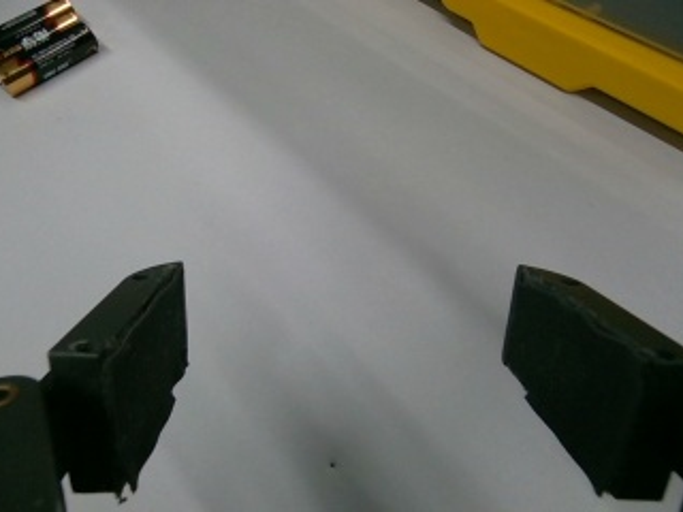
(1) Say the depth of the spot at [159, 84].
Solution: About 21.3 cm from the camera.
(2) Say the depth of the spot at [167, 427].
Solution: About 13.0 cm from the camera.
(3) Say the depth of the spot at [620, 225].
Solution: About 17.2 cm from the camera.
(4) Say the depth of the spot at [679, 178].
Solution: About 18.5 cm from the camera.
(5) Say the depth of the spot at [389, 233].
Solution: About 16.8 cm from the camera.
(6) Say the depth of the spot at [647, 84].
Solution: About 19.5 cm from the camera.
